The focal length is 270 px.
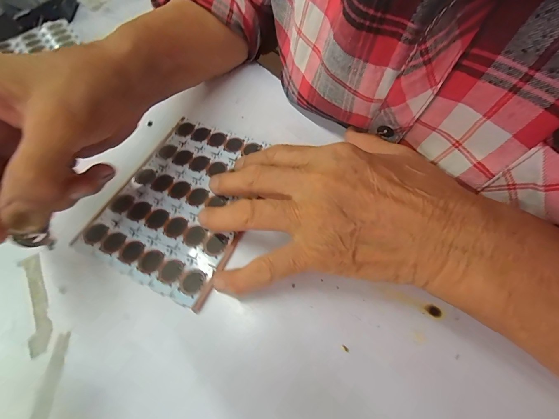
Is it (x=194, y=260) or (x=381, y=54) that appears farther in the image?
(x=194, y=260)

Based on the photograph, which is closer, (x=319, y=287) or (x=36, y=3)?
(x=319, y=287)

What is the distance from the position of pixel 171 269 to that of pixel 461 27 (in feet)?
0.71

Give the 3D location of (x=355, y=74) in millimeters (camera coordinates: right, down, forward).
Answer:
(50, -89, 179)

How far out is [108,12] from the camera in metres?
0.41

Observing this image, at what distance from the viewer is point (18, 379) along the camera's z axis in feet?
0.53

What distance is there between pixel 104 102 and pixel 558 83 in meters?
0.23

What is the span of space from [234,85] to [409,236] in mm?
246

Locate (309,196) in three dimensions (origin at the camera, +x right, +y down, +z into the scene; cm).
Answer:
(1.7, -0.8, 15.9)

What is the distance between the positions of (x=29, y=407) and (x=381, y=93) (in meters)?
0.29

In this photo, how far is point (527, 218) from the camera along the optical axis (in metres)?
0.13

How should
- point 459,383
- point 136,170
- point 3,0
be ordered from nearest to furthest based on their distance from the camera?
1. point 459,383
2. point 136,170
3. point 3,0

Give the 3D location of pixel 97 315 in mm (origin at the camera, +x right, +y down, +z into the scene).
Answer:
(-123, 71, 183)

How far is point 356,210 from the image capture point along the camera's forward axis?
149mm

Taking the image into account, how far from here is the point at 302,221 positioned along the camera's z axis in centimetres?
15.8

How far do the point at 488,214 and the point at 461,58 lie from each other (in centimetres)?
8.3

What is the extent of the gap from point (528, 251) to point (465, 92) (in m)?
0.09

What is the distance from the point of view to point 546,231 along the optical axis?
0.403 feet

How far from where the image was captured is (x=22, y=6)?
1.200 feet

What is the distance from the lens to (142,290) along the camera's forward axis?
18.8 cm

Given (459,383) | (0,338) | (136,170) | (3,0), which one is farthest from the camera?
(3,0)

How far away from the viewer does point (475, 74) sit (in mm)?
144

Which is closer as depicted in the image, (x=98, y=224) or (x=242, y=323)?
(x=242, y=323)
